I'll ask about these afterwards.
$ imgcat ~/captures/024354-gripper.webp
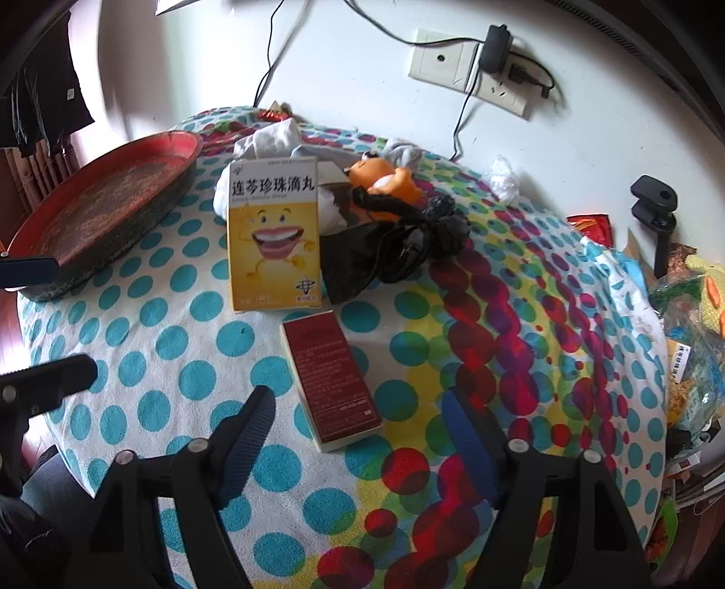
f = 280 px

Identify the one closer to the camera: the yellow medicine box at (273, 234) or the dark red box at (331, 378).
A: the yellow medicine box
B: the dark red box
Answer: B: the dark red box
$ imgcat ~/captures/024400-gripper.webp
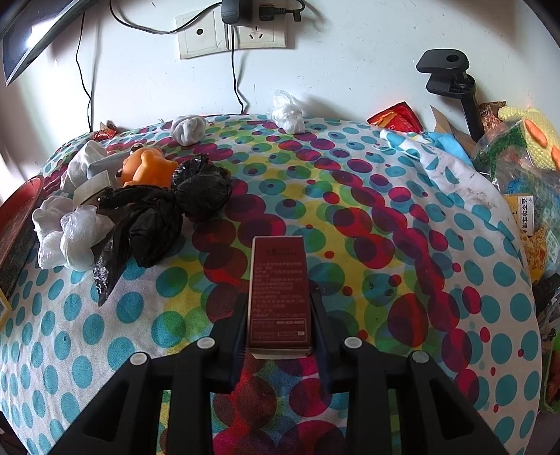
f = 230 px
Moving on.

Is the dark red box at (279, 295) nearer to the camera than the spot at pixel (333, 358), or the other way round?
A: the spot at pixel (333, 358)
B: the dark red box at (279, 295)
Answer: A: the spot at pixel (333, 358)
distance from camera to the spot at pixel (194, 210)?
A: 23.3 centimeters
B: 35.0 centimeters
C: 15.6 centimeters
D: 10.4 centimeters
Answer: C: 15.6 centimeters
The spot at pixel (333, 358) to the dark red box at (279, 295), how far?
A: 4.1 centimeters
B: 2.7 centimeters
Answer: A: 4.1 centimeters
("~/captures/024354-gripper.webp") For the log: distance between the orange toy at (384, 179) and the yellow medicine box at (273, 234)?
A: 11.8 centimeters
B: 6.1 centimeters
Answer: A: 11.8 centimeters
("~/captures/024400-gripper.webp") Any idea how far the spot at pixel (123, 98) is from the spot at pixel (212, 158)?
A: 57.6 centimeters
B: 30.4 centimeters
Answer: B: 30.4 centimeters
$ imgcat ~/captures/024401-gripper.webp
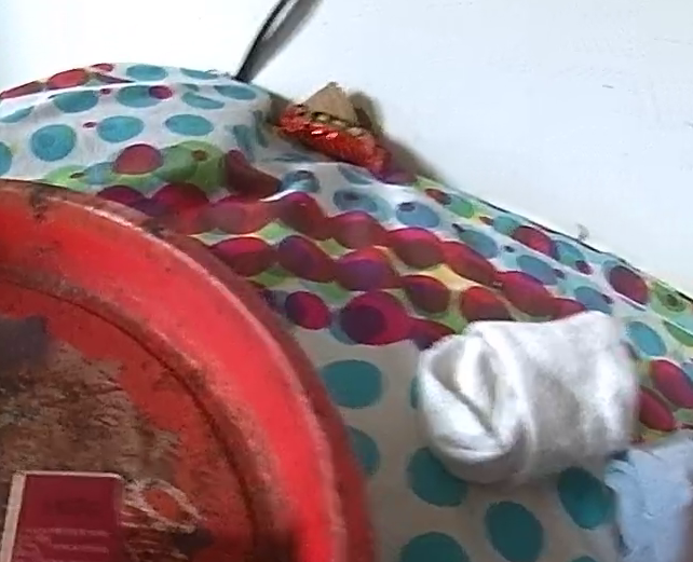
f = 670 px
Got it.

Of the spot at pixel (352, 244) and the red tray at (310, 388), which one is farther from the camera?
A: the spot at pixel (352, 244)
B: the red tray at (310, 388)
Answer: A: the spot at pixel (352, 244)
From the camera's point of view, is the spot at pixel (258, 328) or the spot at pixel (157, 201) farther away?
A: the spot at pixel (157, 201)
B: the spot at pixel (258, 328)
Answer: A: the spot at pixel (157, 201)
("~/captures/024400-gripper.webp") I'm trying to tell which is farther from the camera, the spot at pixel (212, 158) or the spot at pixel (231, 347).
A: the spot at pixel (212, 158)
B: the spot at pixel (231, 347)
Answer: A: the spot at pixel (212, 158)
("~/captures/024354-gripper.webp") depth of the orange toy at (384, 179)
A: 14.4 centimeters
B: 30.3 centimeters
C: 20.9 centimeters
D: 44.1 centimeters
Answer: C: 20.9 centimeters
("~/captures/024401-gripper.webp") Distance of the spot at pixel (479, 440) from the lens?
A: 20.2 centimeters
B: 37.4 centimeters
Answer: A: 20.2 centimeters
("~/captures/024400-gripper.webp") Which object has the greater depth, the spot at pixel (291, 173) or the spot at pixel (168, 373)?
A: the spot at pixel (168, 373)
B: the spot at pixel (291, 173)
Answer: B: the spot at pixel (291, 173)
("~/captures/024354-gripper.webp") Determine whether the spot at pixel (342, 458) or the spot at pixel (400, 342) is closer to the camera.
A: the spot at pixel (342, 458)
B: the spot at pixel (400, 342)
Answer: A: the spot at pixel (342, 458)
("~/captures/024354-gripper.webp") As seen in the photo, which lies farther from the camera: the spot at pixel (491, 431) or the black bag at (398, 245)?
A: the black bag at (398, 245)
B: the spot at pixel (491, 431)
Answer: A: the black bag at (398, 245)
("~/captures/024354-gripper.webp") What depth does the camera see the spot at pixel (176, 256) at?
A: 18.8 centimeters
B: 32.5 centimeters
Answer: A: 18.8 centimeters
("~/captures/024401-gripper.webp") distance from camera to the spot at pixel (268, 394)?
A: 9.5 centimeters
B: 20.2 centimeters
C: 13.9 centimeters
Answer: B: 20.2 centimeters
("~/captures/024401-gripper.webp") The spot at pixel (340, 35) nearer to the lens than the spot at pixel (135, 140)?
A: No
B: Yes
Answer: A: No
